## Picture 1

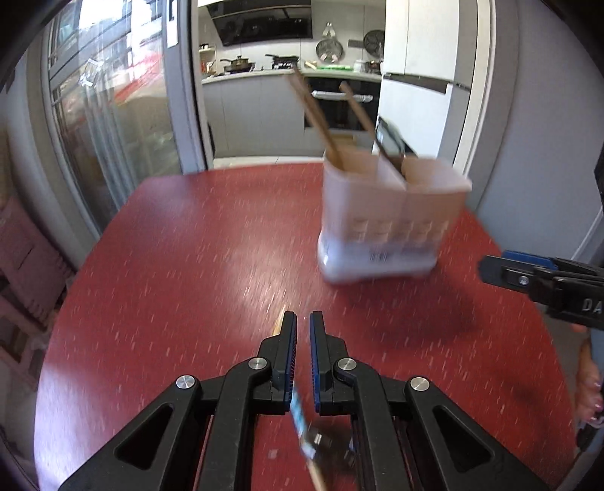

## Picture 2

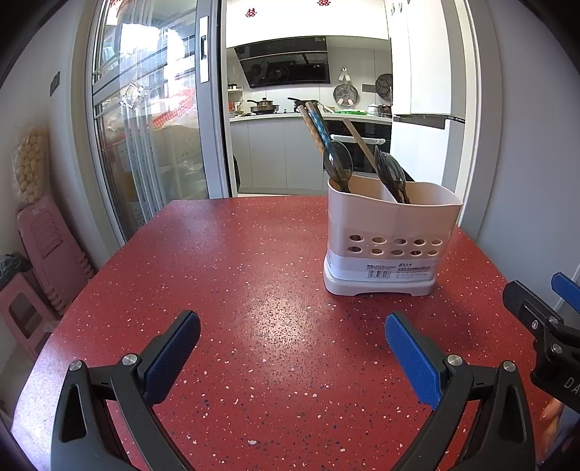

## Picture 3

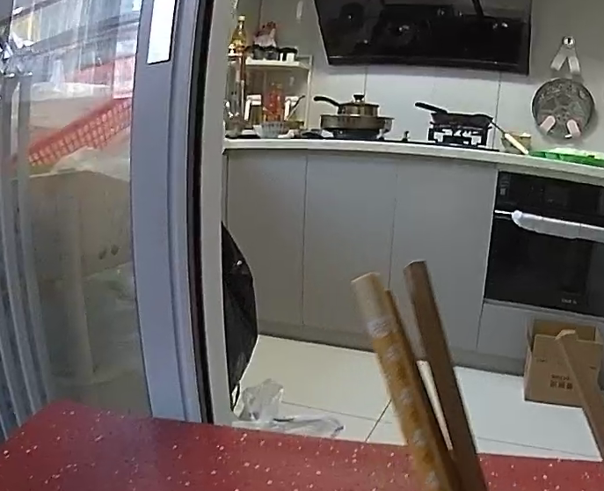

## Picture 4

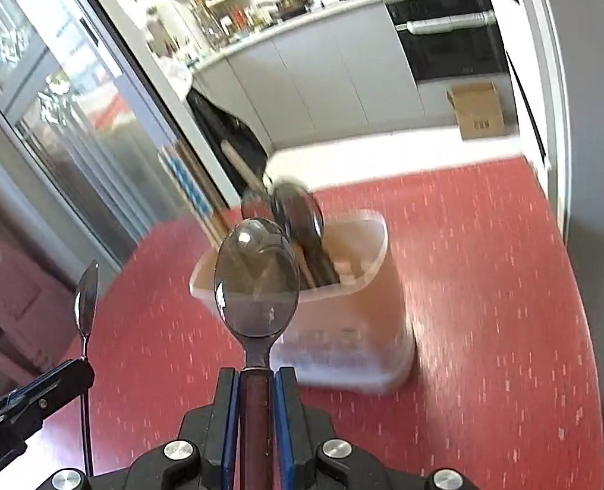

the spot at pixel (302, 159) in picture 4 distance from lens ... 85.3 inches
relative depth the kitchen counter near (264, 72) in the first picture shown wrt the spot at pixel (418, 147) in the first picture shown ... 28.0 inches
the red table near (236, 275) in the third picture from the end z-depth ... 12.2 inches
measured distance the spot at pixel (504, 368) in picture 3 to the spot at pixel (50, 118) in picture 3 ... 66.3 inches
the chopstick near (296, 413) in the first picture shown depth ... 6.4 inches
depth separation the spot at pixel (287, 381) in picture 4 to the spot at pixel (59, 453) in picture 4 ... 9.7 inches
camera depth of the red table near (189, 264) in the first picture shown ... 11.2 inches
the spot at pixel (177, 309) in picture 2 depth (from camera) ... 10.0 inches
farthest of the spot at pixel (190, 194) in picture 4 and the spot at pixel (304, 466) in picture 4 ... the spot at pixel (190, 194) in picture 4
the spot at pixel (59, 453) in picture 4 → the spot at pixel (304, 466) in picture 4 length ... 19.2 inches
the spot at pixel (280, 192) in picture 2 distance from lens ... 82.9 inches
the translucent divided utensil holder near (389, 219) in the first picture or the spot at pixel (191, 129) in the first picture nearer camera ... the translucent divided utensil holder near (389, 219) in the first picture
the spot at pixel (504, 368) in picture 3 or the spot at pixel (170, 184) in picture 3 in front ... the spot at pixel (170, 184) in picture 3
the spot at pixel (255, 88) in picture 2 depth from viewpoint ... 77.8 inches
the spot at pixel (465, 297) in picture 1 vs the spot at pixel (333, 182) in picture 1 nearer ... the spot at pixel (333, 182) in picture 1
